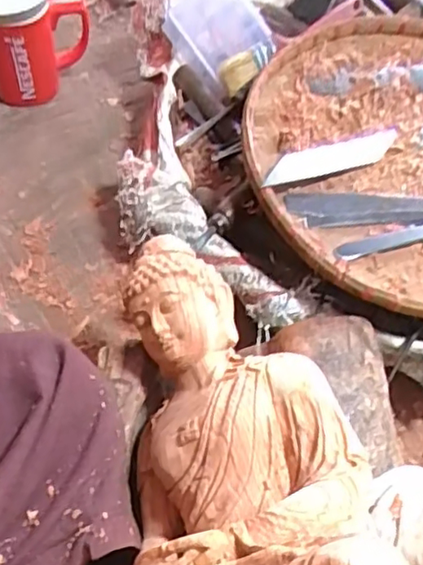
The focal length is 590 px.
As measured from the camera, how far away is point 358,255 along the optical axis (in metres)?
0.484

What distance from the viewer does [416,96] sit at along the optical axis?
59.6 centimetres

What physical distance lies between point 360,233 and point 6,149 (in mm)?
397

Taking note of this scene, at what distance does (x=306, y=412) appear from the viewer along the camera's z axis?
0.337 meters

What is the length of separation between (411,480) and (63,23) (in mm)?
656

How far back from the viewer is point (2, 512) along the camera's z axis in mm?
248

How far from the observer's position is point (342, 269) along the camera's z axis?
1.486 feet

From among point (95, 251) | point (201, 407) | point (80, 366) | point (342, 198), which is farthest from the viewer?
point (95, 251)

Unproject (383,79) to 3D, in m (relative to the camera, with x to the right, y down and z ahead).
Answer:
(0.146, -0.164, 0.596)

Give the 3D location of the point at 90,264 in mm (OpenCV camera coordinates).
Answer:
(-119, -13, 590)

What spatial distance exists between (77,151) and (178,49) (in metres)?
0.142

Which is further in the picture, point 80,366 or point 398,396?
point 398,396

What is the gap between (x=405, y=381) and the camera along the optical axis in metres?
0.528

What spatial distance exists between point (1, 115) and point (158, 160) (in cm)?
23.1

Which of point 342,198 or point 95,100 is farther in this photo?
point 95,100

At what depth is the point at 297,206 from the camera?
506 millimetres

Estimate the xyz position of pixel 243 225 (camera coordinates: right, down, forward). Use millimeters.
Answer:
(25, -41, 527)

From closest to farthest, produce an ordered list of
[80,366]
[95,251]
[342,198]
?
[80,366]
[342,198]
[95,251]

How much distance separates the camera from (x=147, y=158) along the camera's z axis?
594 mm

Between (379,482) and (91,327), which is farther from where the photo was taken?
(91,327)

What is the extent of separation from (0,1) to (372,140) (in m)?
0.416

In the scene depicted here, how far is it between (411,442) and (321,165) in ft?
0.788

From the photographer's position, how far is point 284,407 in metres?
0.343
